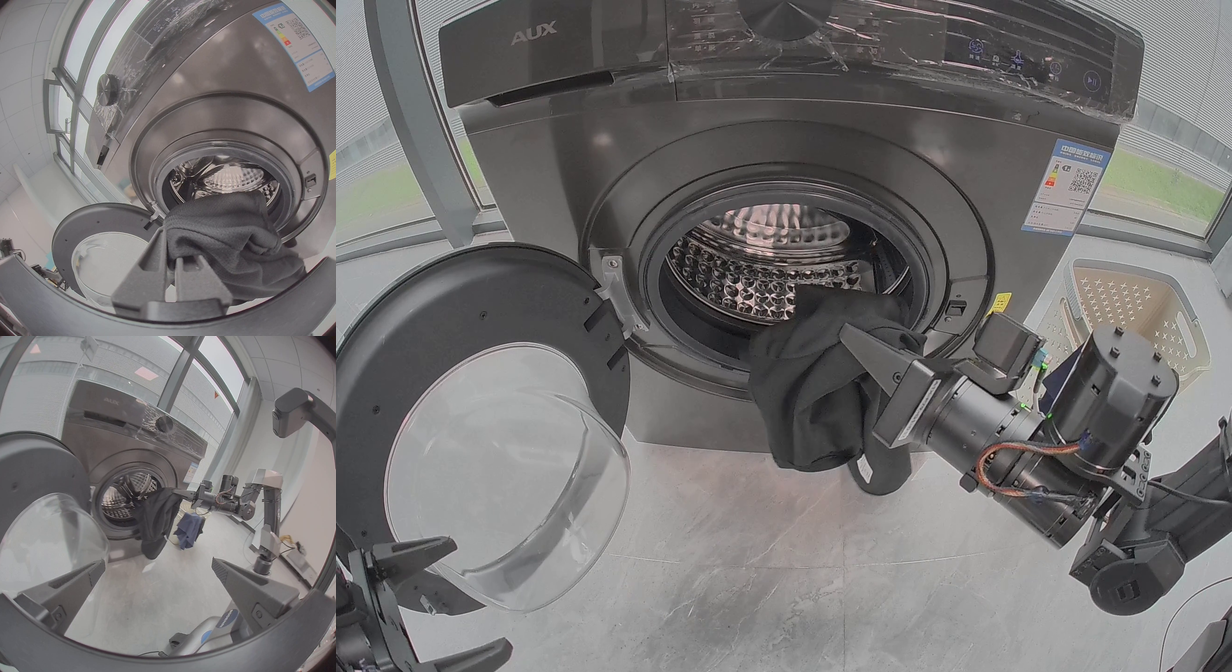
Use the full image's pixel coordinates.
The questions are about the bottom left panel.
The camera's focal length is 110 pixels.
Q: Camera-to-spot at pixel <123, 558> range (m)?
A: From where the picture was taken, the spot at pixel <123, 558> is about 0.653 m away.
Q: Pick the farther one: the dark blue garment @ <189, 528> or the spot at pixel <230, 440>.
A: Measured from the camera, the farther of the dark blue garment @ <189, 528> and the spot at pixel <230, 440> is the spot at pixel <230, 440>.
Q: Of the spot at pixel <225, 449> and the spot at pixel <118, 522>, which is a longer way from the camera?
A: Comparing the spot at pixel <225, 449> with the spot at pixel <118, 522>, the object at greater depth is the spot at pixel <225, 449>.
Q: In terms of distance from the camera, does the spot at pixel <214, 449> exceed the spot at pixel <204, 449>?
A: Yes
